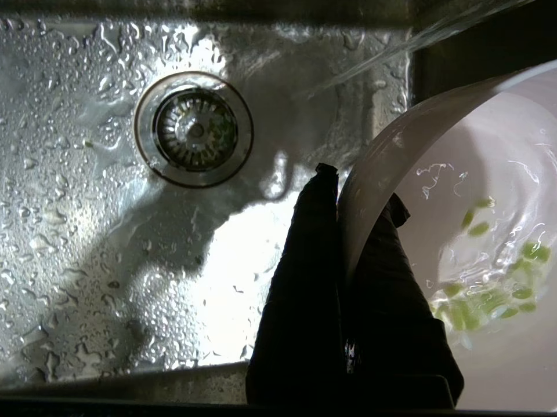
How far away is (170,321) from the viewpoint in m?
0.440

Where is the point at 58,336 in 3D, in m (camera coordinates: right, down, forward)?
(-0.240, 0.140, 0.425)

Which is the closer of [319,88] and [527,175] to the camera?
[527,175]

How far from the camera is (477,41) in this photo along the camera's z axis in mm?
300

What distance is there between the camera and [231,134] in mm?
422

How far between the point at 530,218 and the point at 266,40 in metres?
0.326

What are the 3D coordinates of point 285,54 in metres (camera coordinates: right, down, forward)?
(0.008, -0.166, 0.409)

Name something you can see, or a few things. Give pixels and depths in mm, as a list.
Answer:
- drain [194,128]: 416 mm

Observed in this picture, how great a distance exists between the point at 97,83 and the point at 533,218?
1.309 ft

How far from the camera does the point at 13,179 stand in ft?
1.305

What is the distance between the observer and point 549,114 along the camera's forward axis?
5.64 inches

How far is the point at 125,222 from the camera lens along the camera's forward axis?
422 mm

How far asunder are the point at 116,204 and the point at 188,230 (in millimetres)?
80

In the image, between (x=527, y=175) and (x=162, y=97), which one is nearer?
(x=527, y=175)

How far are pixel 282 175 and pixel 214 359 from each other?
232mm

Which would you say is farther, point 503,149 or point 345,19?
point 345,19

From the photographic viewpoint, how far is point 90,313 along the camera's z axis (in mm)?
428

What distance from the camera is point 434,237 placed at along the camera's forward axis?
0.560 feet
